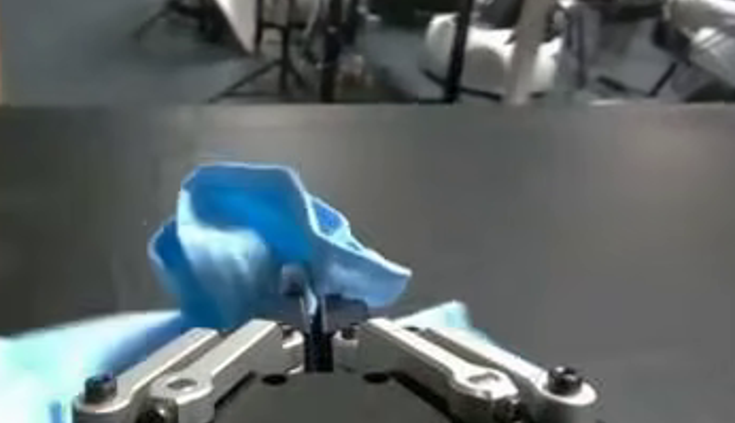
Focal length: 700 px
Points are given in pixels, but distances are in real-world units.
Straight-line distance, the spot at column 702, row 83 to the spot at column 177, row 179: 2.0 m.
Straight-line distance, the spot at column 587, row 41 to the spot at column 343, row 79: 1.3 m.
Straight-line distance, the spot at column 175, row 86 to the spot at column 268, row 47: 0.7 m.
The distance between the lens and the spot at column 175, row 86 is 2.7 m.
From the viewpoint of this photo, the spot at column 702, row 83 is 2.2 m away.
